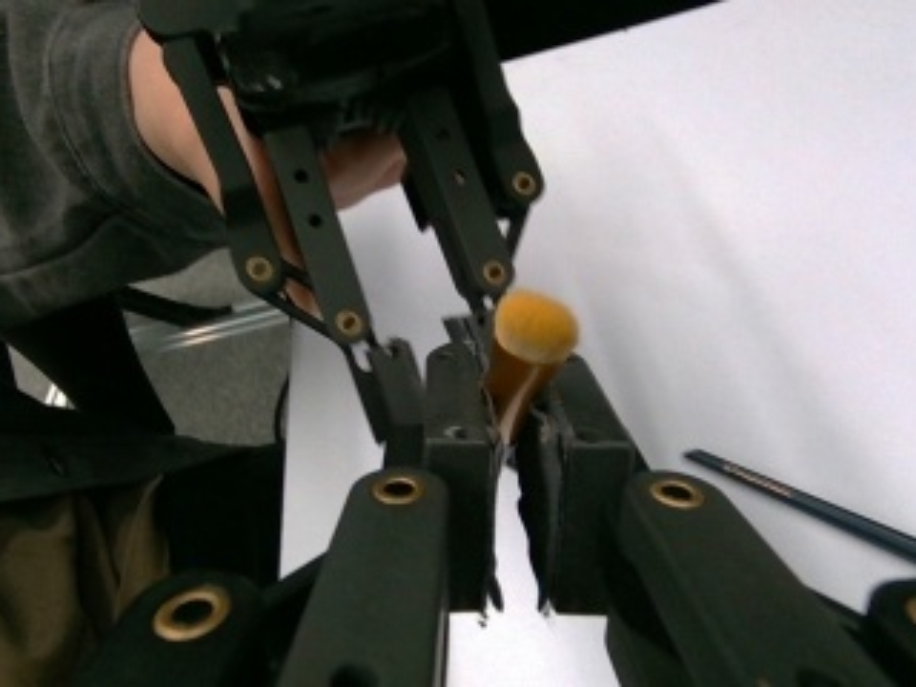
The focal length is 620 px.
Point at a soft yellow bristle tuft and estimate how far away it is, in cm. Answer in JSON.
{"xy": [536, 322], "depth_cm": 8.3}
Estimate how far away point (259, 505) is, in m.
0.427
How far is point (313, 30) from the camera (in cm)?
14.1
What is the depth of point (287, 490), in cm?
28.0
